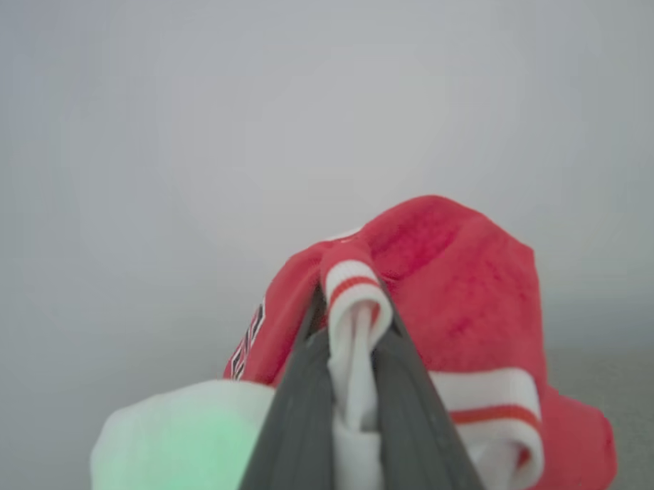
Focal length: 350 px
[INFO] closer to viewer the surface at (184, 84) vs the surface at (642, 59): the surface at (642, 59)
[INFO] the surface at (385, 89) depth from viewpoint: 35.3 cm
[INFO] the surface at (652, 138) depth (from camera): 29.9 cm
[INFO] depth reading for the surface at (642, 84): 27.9 cm
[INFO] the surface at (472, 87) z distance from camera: 32.7 cm
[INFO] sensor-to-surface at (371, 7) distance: 31.4 cm
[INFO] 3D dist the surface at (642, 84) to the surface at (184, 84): 46.4 cm
